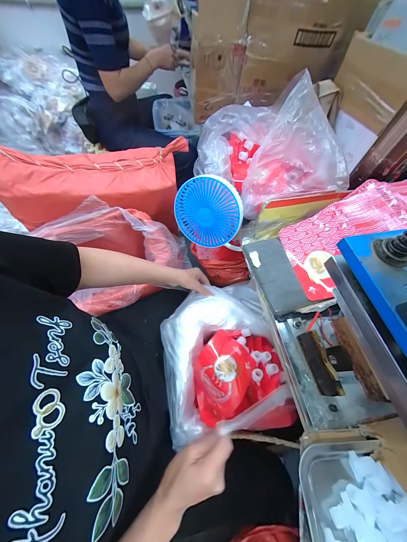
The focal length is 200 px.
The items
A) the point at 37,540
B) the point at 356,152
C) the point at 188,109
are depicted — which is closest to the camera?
the point at 37,540

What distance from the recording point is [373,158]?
0.452 metres

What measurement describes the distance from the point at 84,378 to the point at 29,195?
523 mm

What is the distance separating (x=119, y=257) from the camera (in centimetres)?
40.6

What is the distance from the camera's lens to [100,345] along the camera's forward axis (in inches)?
9.08

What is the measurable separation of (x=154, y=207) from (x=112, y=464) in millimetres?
595

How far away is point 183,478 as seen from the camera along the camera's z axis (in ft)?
0.902

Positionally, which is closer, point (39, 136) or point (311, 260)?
point (311, 260)

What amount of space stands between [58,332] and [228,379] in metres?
0.320

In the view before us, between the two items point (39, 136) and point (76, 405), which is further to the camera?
point (39, 136)

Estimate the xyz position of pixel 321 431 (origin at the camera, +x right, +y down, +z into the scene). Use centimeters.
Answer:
(18.8, 25.7, 31.6)

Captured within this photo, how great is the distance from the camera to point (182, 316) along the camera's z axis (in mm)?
477

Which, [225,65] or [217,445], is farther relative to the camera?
[225,65]

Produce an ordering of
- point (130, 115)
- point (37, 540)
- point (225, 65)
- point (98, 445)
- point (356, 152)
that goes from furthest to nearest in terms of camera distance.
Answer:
point (130, 115)
point (225, 65)
point (356, 152)
point (98, 445)
point (37, 540)

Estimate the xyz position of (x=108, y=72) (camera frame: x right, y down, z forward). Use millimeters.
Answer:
(-347, -732, 729)

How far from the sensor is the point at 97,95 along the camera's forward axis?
0.849m

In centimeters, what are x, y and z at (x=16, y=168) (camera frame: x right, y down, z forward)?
(-45.7, -25.2, 48.5)

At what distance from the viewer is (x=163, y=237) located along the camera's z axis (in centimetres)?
54.7

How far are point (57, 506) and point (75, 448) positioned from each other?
3.4cm

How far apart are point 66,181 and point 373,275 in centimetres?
66.4

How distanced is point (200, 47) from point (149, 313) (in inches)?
33.26

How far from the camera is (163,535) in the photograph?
25.7 centimetres

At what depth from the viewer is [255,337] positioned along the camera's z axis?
512 millimetres
